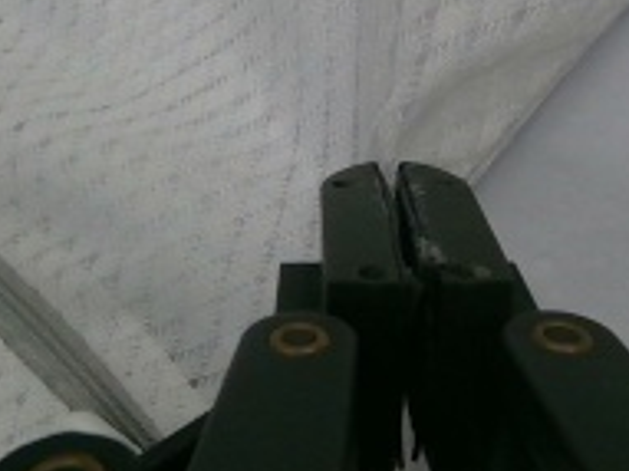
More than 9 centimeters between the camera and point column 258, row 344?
no
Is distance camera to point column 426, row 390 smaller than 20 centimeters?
yes
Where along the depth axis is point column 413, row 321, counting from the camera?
8.0 centimeters
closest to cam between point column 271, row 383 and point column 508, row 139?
point column 271, row 383
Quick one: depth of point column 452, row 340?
7.7 centimeters
